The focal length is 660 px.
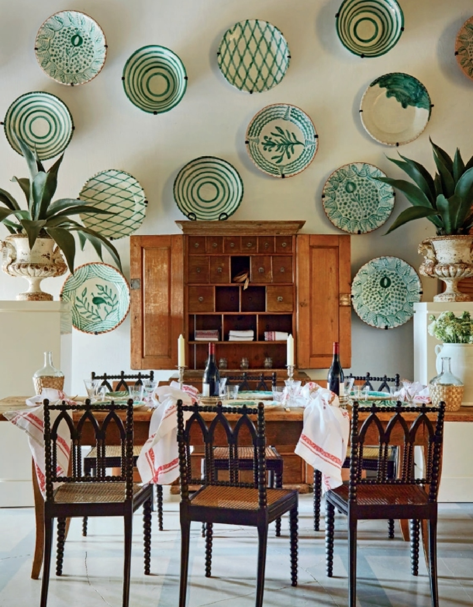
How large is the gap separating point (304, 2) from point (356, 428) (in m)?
3.84

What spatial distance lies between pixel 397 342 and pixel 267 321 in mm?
1047

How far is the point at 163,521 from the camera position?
373 centimetres

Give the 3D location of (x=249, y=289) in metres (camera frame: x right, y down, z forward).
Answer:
(0.10, -0.11, 5.05)

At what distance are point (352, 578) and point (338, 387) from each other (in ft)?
2.83

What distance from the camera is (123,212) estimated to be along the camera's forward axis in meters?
5.10

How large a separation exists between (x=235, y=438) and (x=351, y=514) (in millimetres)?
545

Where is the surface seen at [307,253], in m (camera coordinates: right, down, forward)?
(0.51, -0.35, 4.70)

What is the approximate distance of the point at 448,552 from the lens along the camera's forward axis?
3.26 metres

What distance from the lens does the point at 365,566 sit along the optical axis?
307cm

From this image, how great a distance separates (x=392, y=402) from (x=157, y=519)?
151 cm

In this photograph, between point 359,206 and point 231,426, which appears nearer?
point 231,426

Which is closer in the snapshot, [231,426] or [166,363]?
[231,426]

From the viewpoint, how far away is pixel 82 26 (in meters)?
5.11

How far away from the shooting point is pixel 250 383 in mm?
4797

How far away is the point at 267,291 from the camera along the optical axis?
15.7 feet

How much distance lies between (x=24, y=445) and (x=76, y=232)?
1715 millimetres

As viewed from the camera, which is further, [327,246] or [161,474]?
[327,246]

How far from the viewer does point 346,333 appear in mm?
4699

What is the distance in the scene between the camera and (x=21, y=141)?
423 cm

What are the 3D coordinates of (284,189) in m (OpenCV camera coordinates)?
(0.37, -0.89, 5.15)
